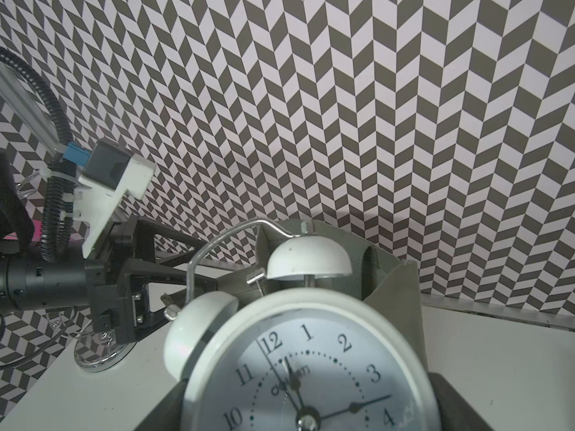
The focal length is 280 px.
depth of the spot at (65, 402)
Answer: The depth is 50.8 cm.
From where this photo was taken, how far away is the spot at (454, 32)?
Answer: Looks like 27.3 cm.
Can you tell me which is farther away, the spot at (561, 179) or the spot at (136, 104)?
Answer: The spot at (136, 104) is further away.
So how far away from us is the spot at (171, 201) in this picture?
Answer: 61.1 cm or so.
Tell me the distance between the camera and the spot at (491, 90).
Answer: 28.8 cm, roughly.
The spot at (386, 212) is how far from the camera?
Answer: I'd say 42.3 cm.
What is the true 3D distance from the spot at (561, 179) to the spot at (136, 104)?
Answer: About 59.8 cm apart.
